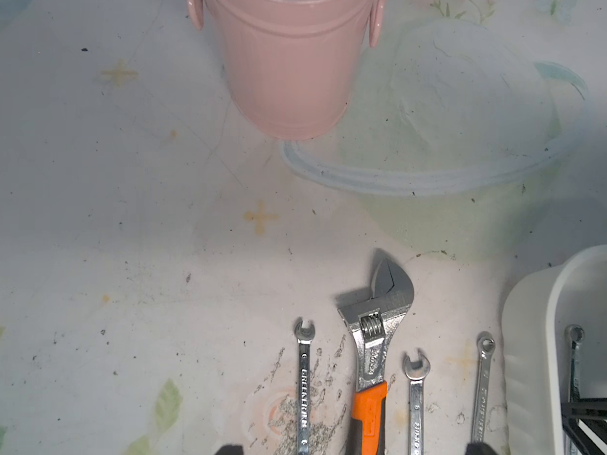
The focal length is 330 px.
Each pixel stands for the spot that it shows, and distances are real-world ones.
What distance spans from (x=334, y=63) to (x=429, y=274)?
0.152 metres

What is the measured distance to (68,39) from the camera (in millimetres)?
275

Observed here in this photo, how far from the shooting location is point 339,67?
200mm

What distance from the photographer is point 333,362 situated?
0.755 feet

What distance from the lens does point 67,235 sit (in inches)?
9.75

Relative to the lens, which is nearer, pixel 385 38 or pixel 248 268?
pixel 248 268

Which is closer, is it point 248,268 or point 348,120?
point 248,268

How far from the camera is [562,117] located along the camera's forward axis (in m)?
0.272

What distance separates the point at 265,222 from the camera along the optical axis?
0.820 ft

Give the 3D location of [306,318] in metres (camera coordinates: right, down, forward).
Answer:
(0.003, 0.063, 0.237)

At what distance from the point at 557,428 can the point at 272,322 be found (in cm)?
18.7

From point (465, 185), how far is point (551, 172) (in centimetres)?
8.2

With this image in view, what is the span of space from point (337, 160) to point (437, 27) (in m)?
0.146

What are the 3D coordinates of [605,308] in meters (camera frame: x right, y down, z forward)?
(0.254, 0.063, 0.237)

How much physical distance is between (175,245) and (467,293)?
8.65 inches

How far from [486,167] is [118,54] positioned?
0.291 m

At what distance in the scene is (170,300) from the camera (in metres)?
0.239

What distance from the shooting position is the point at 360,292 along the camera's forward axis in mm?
240

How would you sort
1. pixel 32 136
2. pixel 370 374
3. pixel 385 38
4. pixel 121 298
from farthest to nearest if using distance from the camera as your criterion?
1. pixel 385 38
2. pixel 32 136
3. pixel 121 298
4. pixel 370 374

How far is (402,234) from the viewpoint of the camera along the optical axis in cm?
24.9

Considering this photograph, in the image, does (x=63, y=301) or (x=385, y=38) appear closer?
(x=63, y=301)

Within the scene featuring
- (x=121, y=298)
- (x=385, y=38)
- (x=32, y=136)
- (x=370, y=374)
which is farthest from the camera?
(x=385, y=38)

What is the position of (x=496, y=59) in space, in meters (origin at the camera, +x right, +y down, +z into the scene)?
(0.170, -0.137, 0.281)
